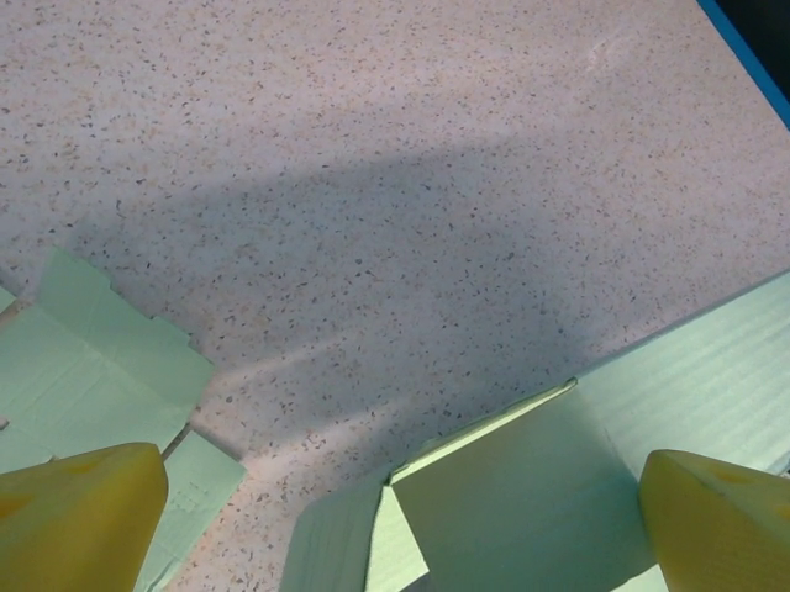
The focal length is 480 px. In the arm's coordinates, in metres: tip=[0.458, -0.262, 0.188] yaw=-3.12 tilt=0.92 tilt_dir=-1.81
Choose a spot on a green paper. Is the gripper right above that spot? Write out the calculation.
Green paper: pixel (204, 475)
Where the gripper would land: (401, 471)
Offset right in the image ≈ -0.044 m
Offset up in the image ≈ 0.005 m
Image right, in the arm's axes = (cos(yaw), sin(yaw)) = (cos(-3.12), sin(-3.12)) = (-1.000, -0.022)
Image up, in the arm's axes = (-sin(yaw), cos(yaw)) = (0.022, -1.000)
Move = offset right * image right + offset up * image up = -0.044 * (-1.000, -0.022) + 0.005 * (0.022, -1.000) = (0.044, -0.004) m
Target = tip + move = (0.458, -0.262) + (0.044, -0.004) = (0.502, -0.266) m
Distance to move = sqrt(0.044^2 + (-0.004)^2) = 0.044 m
Lined up (within 0.02 m)? 0.044 >= 0.02, so no
